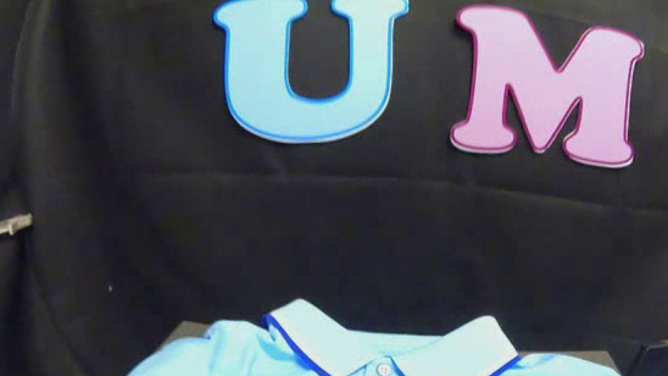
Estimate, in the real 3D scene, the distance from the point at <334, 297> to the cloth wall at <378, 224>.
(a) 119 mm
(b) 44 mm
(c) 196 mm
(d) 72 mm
c
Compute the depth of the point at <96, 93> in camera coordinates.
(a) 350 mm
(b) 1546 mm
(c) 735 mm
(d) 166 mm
c
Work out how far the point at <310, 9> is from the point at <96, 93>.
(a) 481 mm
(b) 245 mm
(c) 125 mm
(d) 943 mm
a
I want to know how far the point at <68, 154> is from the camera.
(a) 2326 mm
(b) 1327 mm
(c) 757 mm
c
